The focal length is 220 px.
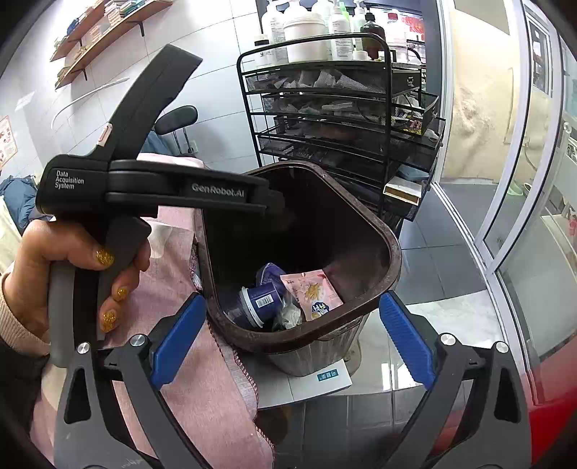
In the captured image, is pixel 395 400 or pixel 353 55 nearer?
pixel 353 55

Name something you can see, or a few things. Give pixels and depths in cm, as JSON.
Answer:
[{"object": "bin", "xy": [391, 260], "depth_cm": 20.5}, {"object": "pink packet", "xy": [312, 293], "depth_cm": 42.8}]

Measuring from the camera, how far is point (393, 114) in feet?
1.227

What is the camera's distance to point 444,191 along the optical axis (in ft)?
4.118

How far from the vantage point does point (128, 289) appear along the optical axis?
0.358 feet

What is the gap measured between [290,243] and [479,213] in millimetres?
1334

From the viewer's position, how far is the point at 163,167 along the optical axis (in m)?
0.083

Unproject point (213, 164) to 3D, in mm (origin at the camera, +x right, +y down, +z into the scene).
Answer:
(-536, -465, 1386)

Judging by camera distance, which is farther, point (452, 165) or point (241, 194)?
point (452, 165)

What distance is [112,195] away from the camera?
6.9 centimetres

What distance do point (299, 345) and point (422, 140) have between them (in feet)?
1.473

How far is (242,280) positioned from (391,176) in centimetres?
43.2

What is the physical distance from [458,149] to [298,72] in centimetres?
131.1

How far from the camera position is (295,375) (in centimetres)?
38.0

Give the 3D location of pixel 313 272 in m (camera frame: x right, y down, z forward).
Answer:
(0.045, 0.085, 0.476)

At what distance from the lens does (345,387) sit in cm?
36.5

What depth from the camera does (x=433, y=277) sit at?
2.761 ft

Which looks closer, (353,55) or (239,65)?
(353,55)
